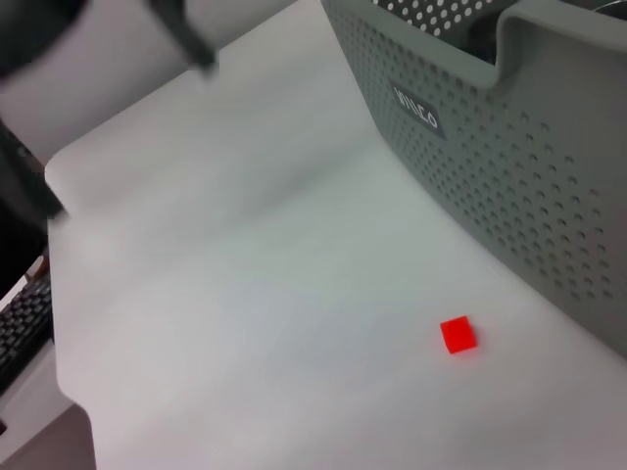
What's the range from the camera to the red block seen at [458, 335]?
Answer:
33 centimeters
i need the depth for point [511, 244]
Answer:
30 centimeters
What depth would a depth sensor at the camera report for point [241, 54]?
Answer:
69 centimeters
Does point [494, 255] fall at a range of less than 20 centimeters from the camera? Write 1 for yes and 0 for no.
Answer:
0
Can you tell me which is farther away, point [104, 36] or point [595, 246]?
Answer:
Point [104, 36]
